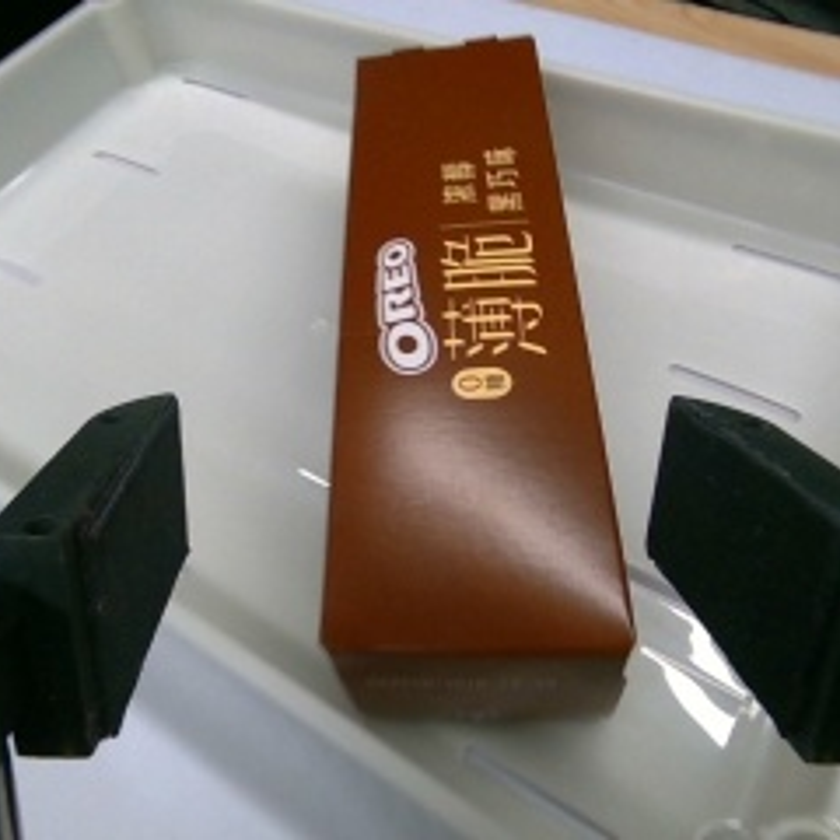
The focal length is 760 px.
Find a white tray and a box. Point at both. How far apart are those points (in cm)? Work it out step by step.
White tray: pixel (71, 257), depth ≈ 27.1 cm
Box: pixel (474, 586), depth ≈ 13.3 cm
Offset across the image ≈ 14.9 cm
Depth offset = 27.1 - 13.3 = 13.8 cm
Distance = √(offset across the image² + depth offset²) = √(14.9² + 13.8²) = 20.3 cm
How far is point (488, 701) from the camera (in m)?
0.151
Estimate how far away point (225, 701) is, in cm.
17.8
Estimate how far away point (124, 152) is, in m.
0.301
